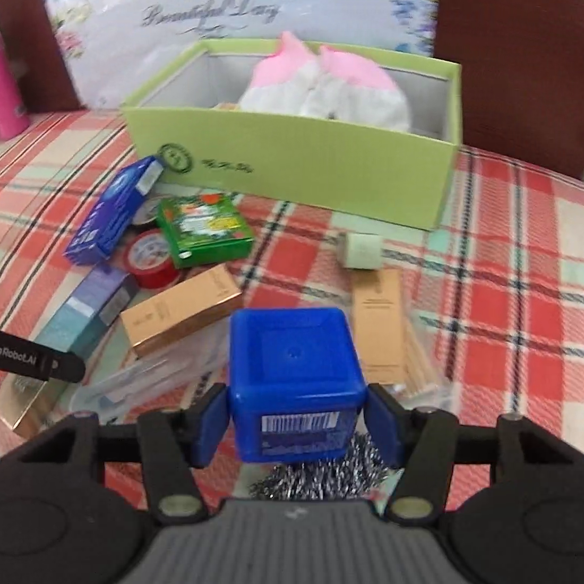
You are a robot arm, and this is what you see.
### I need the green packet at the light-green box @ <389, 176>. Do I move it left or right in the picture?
right

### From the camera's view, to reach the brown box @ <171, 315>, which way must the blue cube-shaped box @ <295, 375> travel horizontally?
left

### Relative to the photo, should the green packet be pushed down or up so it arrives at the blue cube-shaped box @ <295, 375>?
down

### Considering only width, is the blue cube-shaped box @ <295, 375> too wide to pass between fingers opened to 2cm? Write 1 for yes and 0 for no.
1

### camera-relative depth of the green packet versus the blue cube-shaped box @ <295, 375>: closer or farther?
farther

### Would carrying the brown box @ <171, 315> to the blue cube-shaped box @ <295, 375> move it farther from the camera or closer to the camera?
closer

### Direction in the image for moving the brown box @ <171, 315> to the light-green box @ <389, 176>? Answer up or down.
up

